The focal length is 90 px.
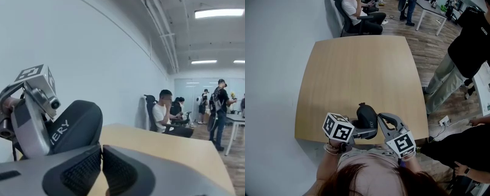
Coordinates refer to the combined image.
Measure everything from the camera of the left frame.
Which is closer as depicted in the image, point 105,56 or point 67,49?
point 67,49

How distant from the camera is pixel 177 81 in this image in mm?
4674

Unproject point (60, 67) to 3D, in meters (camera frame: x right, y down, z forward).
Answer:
(-0.472, -0.244, 0.588)

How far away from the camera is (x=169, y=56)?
3199 mm

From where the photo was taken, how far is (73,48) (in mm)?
673

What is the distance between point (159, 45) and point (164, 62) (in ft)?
2.682

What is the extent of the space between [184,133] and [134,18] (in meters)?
2.518

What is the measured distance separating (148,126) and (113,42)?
1.919 metres

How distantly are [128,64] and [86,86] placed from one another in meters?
0.846

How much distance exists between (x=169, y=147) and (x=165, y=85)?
11.686 ft

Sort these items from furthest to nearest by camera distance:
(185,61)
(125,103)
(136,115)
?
(185,61) → (136,115) → (125,103)

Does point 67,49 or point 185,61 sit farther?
point 185,61

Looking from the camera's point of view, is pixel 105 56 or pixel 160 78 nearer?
pixel 105 56

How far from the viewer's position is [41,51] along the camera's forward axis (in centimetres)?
45.4

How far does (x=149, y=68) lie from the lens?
85.41 inches

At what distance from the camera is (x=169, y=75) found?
4.907 meters

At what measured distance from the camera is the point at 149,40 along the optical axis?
93.52 inches

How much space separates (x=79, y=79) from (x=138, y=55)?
4.563 ft

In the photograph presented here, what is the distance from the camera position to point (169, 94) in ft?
5.029

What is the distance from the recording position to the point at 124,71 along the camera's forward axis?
4.322 feet

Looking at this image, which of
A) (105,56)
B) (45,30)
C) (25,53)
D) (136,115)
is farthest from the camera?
(136,115)

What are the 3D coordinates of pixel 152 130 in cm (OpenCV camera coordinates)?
(53.0, 55.4, 156.1)

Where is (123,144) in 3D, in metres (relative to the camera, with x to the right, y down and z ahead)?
(0.016, 0.314, 0.584)
